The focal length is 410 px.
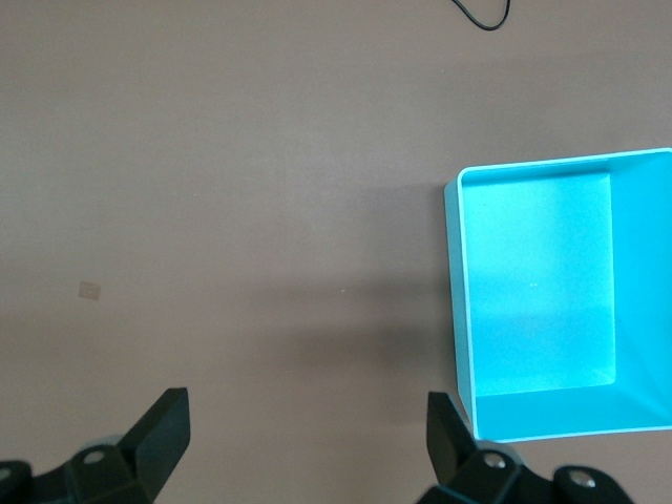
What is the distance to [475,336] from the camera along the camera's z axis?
56.2 cm

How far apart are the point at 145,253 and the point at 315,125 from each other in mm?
291

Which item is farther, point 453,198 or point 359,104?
point 359,104

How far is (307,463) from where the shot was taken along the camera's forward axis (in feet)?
1.912

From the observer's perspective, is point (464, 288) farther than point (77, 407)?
No

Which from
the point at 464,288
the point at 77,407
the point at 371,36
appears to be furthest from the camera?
the point at 77,407

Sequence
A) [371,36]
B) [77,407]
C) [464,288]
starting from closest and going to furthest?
[464,288]
[371,36]
[77,407]

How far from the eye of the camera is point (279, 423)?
57.8 centimetres

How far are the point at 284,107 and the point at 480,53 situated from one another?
26.6cm

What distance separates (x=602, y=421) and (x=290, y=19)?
636 millimetres

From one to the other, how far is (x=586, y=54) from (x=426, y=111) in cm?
22.0

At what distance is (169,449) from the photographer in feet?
0.435

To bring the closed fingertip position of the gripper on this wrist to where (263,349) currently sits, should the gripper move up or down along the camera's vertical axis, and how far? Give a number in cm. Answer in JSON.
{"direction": "down", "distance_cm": 7.4}

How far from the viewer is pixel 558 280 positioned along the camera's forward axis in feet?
1.813

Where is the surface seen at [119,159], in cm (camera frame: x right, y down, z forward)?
(-29.7, -12.8, 54.5)

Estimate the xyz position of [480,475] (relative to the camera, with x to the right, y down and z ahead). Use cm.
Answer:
(3.5, 5.5, 9.9)

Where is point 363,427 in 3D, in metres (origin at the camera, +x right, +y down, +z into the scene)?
(0.036, 0.248, 0.577)

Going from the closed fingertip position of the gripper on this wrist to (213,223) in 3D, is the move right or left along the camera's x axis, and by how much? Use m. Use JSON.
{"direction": "left", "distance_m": 0.159}

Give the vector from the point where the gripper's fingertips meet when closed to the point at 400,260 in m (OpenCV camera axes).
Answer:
(0.095, -0.050, 0.390)

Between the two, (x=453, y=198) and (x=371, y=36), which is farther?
(x=371, y=36)

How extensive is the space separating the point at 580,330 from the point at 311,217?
403 mm

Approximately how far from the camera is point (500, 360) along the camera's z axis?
564mm

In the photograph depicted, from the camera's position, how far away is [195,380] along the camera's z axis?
1.880 ft

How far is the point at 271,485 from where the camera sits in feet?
1.924

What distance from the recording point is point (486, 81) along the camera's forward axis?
53.0 centimetres

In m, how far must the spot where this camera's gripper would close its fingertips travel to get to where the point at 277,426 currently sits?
0.461

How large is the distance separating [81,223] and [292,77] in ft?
1.148
